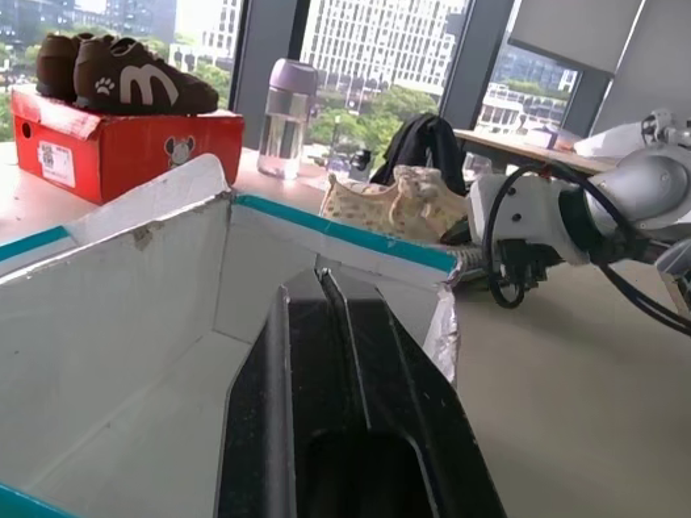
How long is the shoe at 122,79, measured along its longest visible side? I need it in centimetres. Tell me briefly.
Probably 12.4 cm.
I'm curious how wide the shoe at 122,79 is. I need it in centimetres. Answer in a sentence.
I'd say 6.7 cm.
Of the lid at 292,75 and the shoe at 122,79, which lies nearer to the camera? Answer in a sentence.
That's the shoe.
